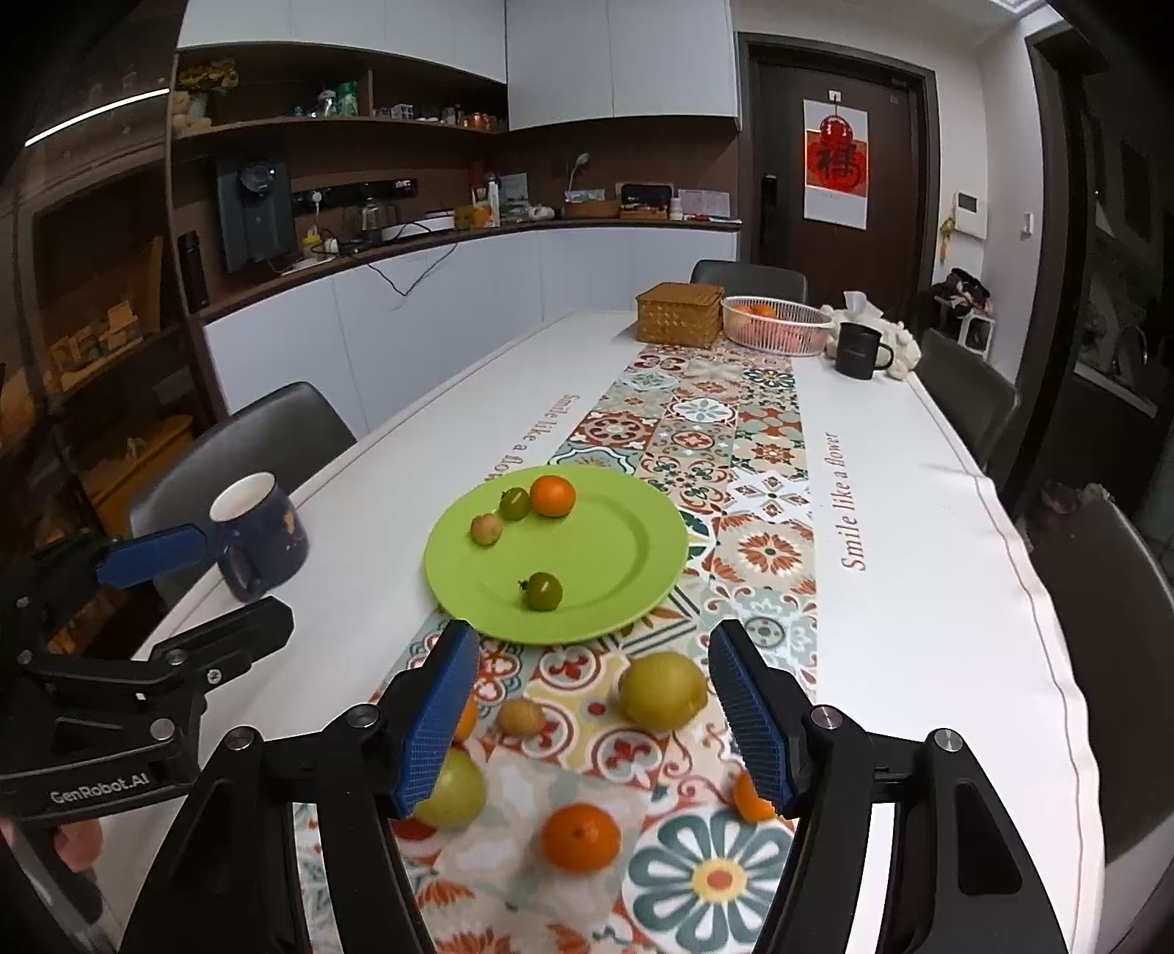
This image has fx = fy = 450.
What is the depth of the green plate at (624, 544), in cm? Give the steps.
Actual span ≈ 21.7 cm
Opposite edges: (421, 561), (688, 548)
Apparent span = √((688 − 421)² + (561 − 548)²) = 267 px
Distance from the camera = focal length × actual span ÷ apparent span = 450 × 21.7 ÷ 267 = 36.6 cm
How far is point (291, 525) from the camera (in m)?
0.36
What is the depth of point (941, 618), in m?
0.29
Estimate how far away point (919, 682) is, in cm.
25.2
